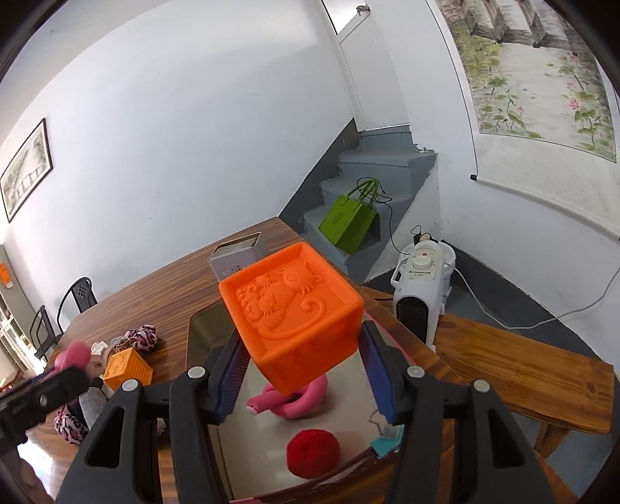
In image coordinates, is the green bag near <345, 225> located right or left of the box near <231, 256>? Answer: right
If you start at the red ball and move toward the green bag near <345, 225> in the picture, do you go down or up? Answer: up
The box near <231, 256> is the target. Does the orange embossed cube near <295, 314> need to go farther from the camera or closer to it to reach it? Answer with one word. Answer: farther
